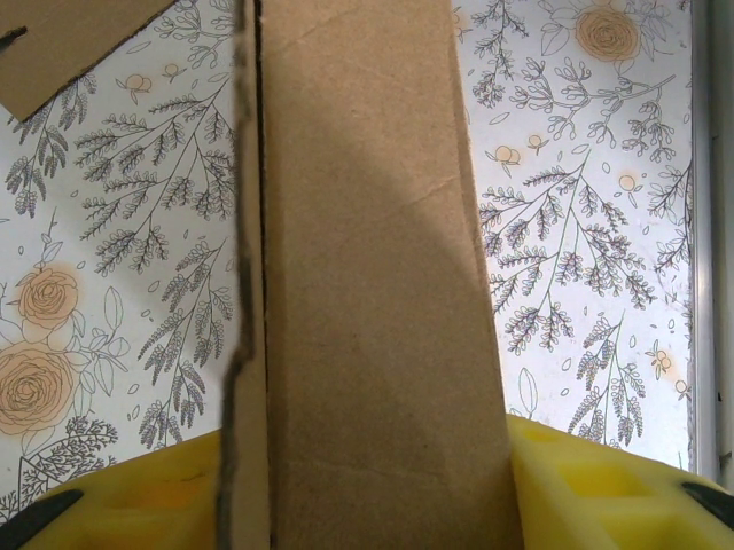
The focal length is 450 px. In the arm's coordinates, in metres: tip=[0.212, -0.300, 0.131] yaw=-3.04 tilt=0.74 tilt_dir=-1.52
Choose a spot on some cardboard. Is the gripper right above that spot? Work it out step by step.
Cardboard: at (391, 447)
Going straight down, the gripper lands at: (379, 439)
Gap right in the picture: about 0.000 m
Gap up in the picture: about 0.001 m
Picture right, in the arm's axes = (cos(yaw), sin(yaw)) = (cos(-3.04), sin(-3.04)) = (-0.995, -0.101)
Picture up, in the arm's axes = (-sin(yaw), cos(yaw)) = (0.101, -0.995)
Move = gap right * picture right + gap up * picture up = 0.000 * (-0.995, -0.101) + 0.001 * (0.101, -0.995) = (0.000, -0.001) m
Goal = tip + move = (0.212, -0.300) + (0.000, -0.001) = (0.212, -0.301) m
Length of the move = sqrt(0.000^2 + (-0.001)^2) = 0.001 m
Lined up (within 0.02 m)? 0.001 < 0.02, so yes
